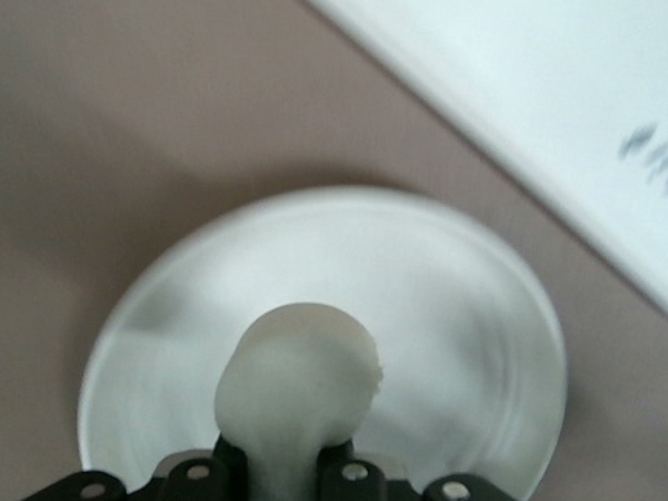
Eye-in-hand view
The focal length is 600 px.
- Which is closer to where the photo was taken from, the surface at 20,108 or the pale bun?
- Of the surface at 20,108 and the pale bun, the shallower in depth is the pale bun.
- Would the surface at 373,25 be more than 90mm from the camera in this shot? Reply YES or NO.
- YES
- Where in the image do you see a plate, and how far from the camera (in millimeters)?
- 447,312, 257mm
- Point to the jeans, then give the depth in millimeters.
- I don't see the jeans anywhere in the frame.
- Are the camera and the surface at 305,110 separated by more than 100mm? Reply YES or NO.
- YES
